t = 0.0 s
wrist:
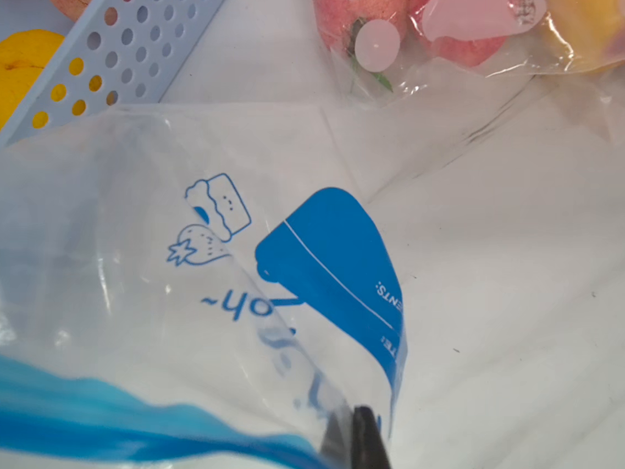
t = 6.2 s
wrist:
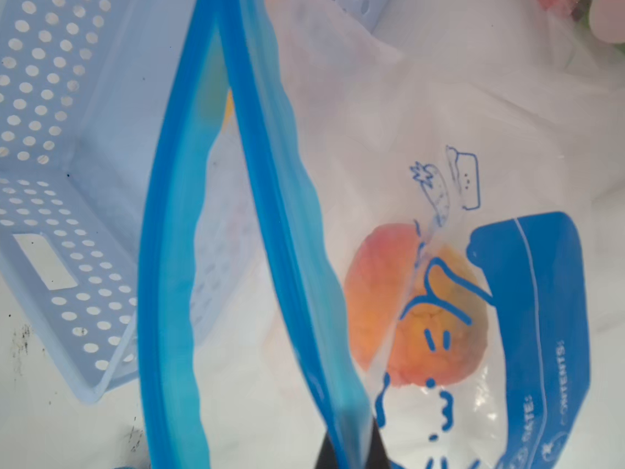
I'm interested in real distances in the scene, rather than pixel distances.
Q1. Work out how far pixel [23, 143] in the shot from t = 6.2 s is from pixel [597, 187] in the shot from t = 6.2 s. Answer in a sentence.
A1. A string stretched from pixel [23, 143] in the shot from t = 6.2 s to pixel [597, 187] in the shot from t = 6.2 s would measure 44.2 centimetres.

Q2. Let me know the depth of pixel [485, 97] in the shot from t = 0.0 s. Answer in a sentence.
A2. The camera's distance to pixel [485, 97] in the shot from t = 0.0 s comes out to 23.8 centimetres.

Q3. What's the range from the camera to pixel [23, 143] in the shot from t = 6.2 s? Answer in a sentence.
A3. The distance from the camera to pixel [23, 143] in the shot from t = 6.2 s is 35.6 centimetres.

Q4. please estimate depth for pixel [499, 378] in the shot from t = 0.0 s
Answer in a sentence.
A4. Pixel [499, 378] in the shot from t = 0.0 s appears at a camera distance of 21.1 centimetres.

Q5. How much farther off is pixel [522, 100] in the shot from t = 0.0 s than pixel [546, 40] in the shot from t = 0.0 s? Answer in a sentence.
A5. The distance from the camera to pixel [522, 100] in the shot from t = 0.0 s exceeds that to pixel [546, 40] in the shot from t = 0.0 s by 5.5 centimetres.

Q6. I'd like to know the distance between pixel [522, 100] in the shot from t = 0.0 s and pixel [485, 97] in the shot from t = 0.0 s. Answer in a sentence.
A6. Between pixel [522, 100] in the shot from t = 0.0 s and pixel [485, 97] in the shot from t = 0.0 s, the distance is 2.5 centimetres.

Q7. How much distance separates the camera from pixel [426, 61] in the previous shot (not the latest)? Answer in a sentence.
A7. Measured from the camera, pixel [426, 61] in the previous shot (not the latest) is 20.3 centimetres away.

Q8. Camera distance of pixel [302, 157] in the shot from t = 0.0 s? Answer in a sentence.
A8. The depth of pixel [302, 157] in the shot from t = 0.0 s is 24.3 centimetres.

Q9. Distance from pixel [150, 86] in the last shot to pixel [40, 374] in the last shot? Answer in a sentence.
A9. The Euclidean distance from pixel [40, 374] in the last shot to pixel [150, 86] in the last shot measures 29.5 centimetres.

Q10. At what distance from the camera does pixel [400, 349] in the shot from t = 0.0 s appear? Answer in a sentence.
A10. Measured from the camera, pixel [400, 349] in the shot from t = 0.0 s is 21.7 centimetres away.

